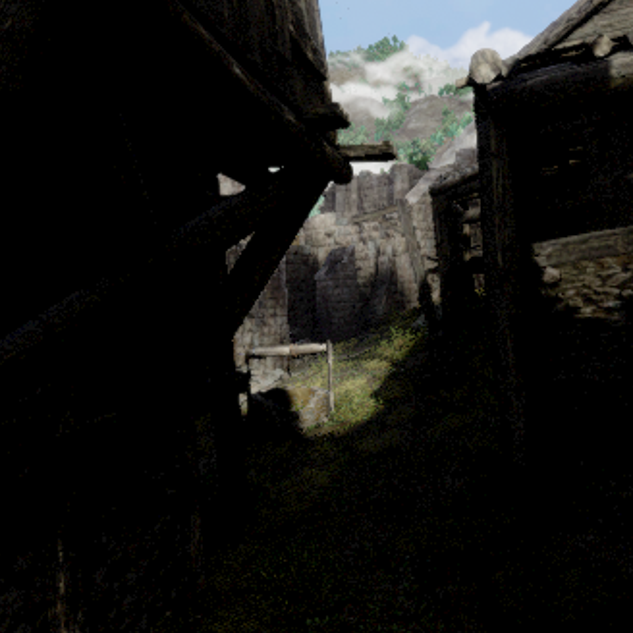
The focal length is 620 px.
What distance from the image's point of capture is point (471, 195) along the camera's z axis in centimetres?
2311

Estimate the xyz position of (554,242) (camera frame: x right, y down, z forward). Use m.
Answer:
(3.77, -1.19, 9.39)

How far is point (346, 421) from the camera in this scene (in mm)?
14767

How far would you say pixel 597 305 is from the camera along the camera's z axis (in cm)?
925

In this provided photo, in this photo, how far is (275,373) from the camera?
21744 millimetres

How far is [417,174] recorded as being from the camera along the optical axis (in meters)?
40.4

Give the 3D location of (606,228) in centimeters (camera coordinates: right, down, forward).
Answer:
(449, -138, 913)

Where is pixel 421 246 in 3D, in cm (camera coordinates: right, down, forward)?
(575, -390, 3277)

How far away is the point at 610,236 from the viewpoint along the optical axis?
9.10 m

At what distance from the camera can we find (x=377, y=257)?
31.7m

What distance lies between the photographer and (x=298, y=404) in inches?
625

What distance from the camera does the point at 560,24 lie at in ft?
30.4
